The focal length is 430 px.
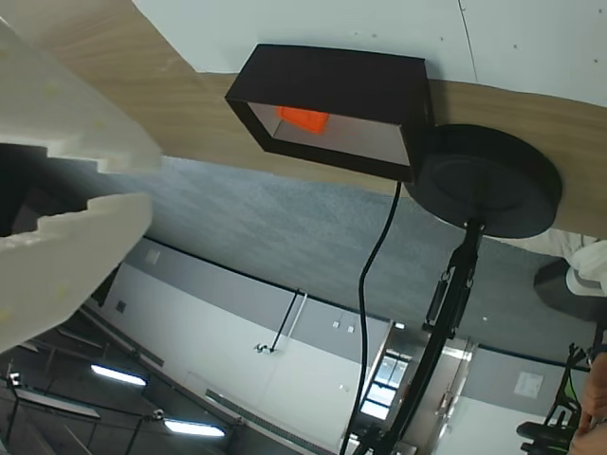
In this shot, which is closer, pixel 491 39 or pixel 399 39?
pixel 491 39

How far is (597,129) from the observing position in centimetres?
25.1

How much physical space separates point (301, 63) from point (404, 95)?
9.3cm

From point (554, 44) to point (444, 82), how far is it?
0.10m

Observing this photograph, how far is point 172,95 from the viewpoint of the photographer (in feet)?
1.77

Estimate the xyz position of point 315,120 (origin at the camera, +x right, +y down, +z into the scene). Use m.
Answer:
(0.017, -0.078, 0.351)

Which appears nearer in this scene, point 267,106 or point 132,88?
point 267,106

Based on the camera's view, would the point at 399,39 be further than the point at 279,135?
No

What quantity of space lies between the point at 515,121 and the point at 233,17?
0.25 metres

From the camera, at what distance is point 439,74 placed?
0.976 feet

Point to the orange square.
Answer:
(303, 118)

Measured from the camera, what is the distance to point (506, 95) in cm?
28.0

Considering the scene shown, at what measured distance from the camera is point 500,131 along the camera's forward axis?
0.32m

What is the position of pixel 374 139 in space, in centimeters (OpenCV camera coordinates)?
(7.0, -6.6, 37.2)

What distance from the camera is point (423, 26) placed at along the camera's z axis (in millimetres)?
260

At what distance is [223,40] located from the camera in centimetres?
37.7

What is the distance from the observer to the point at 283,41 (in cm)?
34.4

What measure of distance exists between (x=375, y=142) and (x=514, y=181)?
0.13 meters

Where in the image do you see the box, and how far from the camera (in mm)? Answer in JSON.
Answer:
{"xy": [333, 76], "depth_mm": 309}
